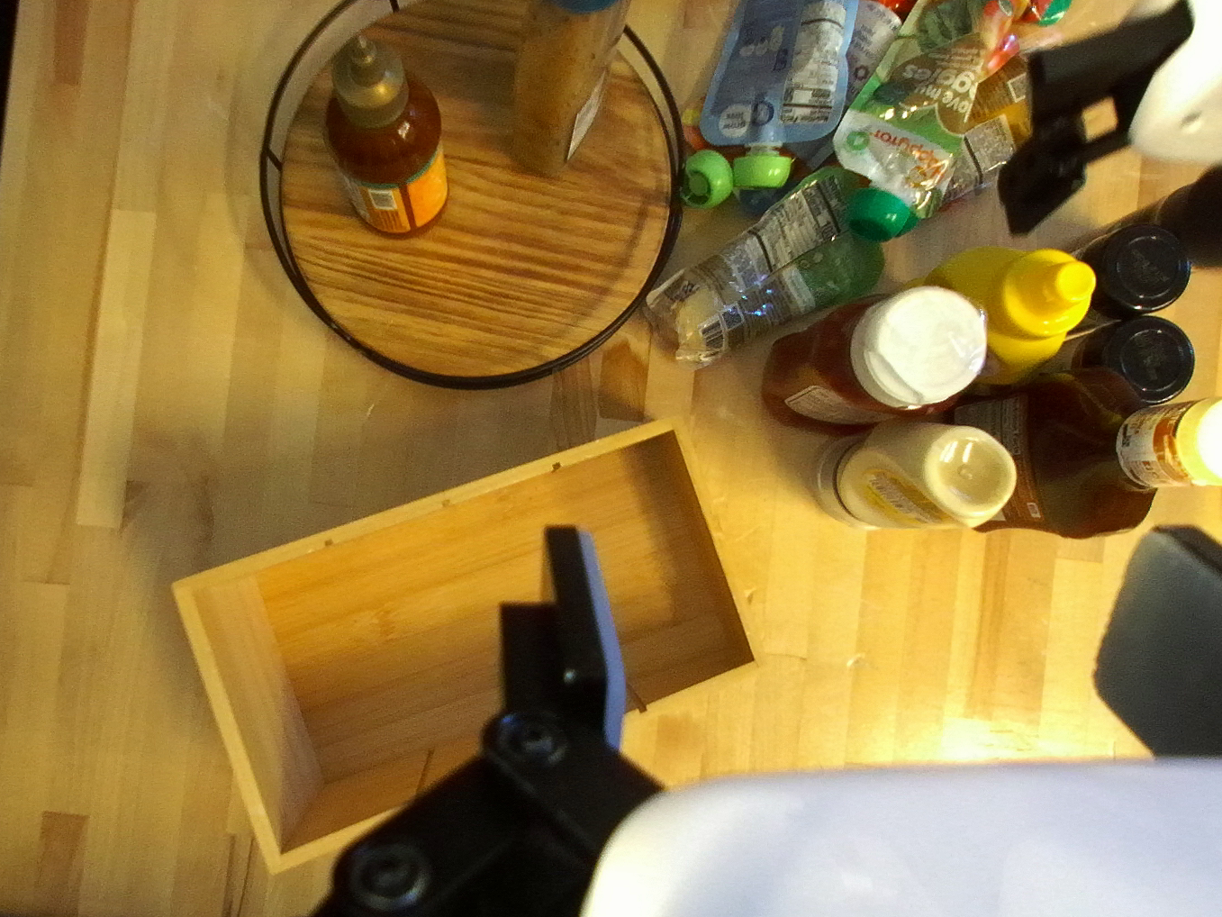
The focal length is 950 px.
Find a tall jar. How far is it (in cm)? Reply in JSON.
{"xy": [562, 72], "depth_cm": 42.1}
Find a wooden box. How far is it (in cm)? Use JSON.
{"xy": [465, 588], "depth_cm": 56.4}
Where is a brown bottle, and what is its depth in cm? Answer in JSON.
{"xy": [1067, 453], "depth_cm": 44.8}
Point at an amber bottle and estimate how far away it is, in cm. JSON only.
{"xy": [390, 147], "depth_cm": 43.4}
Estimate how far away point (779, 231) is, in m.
0.542
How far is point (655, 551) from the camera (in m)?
0.561
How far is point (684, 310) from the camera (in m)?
0.535
